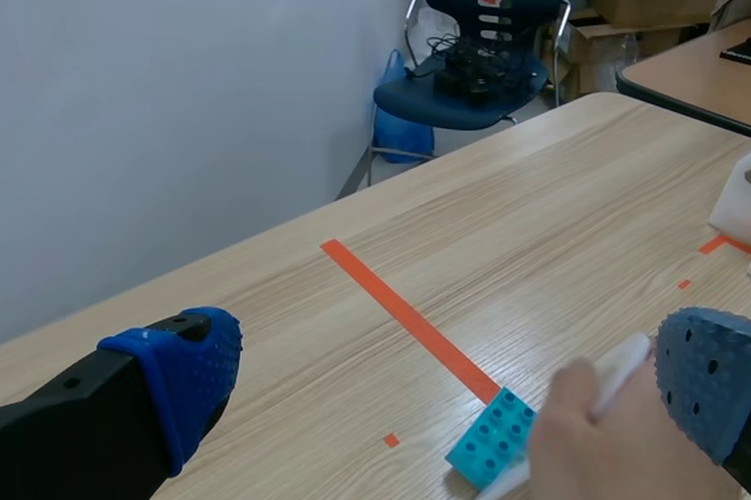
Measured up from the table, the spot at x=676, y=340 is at 244 mm.
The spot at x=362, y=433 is 0 mm above the table.
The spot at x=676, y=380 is 238 mm above the table.
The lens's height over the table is 323 mm.
